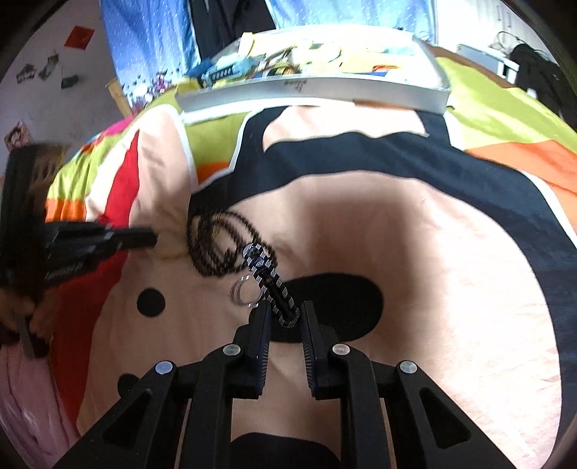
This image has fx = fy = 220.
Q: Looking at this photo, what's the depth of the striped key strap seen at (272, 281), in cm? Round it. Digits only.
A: 11
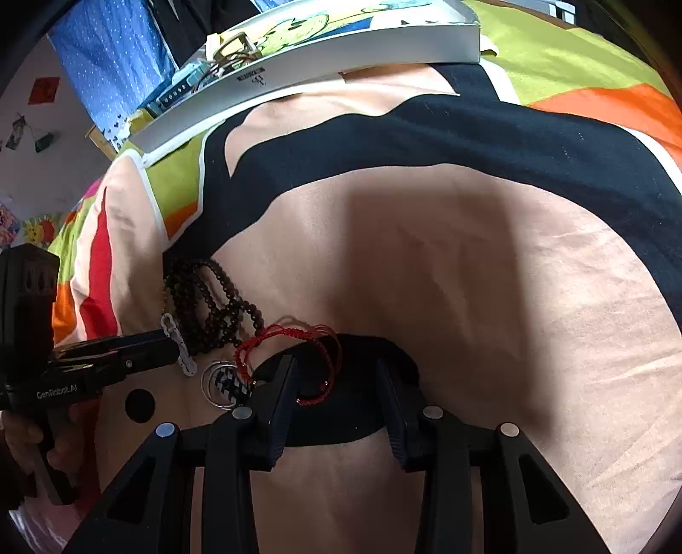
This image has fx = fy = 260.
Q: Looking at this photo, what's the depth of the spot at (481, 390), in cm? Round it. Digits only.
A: 8
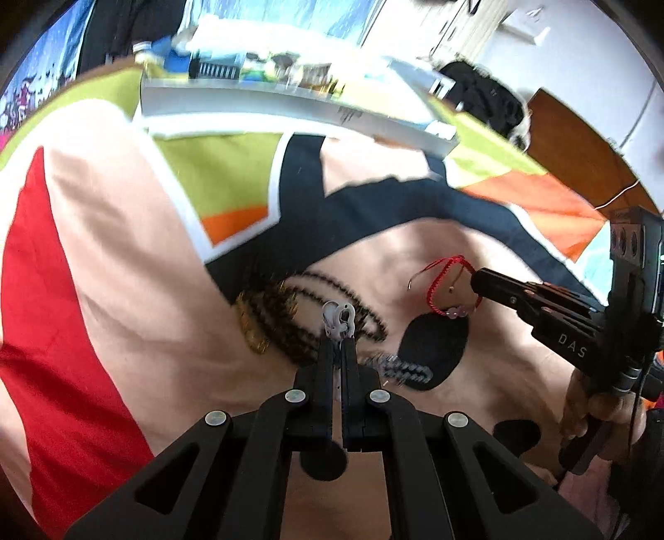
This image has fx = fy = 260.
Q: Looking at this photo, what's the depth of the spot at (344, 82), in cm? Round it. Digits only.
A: 27
